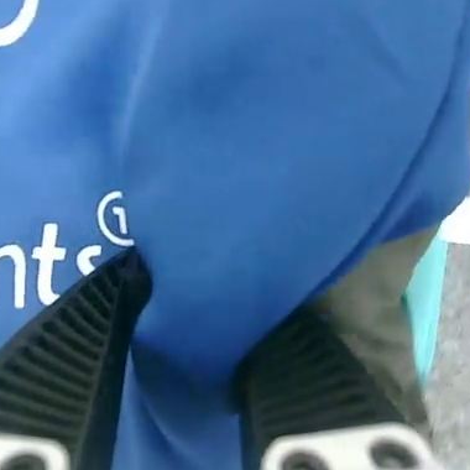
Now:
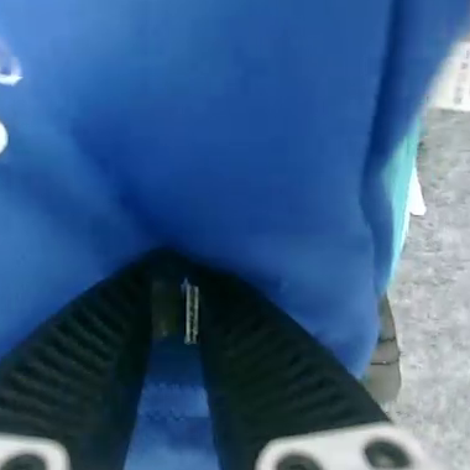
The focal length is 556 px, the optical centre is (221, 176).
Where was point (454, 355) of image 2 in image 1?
[456, 453]
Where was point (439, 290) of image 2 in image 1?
[443, 392]
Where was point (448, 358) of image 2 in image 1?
[451, 455]
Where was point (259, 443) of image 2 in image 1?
on the gripper
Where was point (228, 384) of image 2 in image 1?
on the gripper
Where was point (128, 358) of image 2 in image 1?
on the gripper
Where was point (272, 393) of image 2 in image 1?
on the gripper
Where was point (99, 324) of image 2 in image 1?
on the gripper
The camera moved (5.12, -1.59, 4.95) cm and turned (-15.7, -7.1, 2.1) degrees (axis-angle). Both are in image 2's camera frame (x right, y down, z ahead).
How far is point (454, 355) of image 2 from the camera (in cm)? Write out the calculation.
Same point in image 1: (456, 453)
Lens distortion: small
With the camera's turn undone = (456, 453) rotated by (15.7, 7.1, -2.1) degrees = (523, 283)
Disparity in y = 283 - 355 = -72 px
Pixels from centre = 283 - 176 = 107 px
Depth = (focal length · move down - pixels from centre · move ahead) / disparity = (556 · (-1.59) - 107 · 4.95) / (-72) = (-884.04 - 529.65) / (-72) = -1413.69 / (-72) = 19.6 cm
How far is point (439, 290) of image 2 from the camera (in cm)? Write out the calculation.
Same point in image 1: (443, 392)
Lens distortion: small
With the camera's turn undone = (443, 392) rotated by (15.7, 7.1, -2.1) degrees = (515, 228)
Disparity in x = 515 - 439 = 76 px
Pixels from centre = 515 - 221 = 294 px
Depth = (focal length · move right - pixels from centre · move ahead) / disparity = (556 · 5.12 - 294 · 4.95) / 76 = (2846.72 - 1455.3) / 76 = 1391.42 / 76 = 18.3 cm
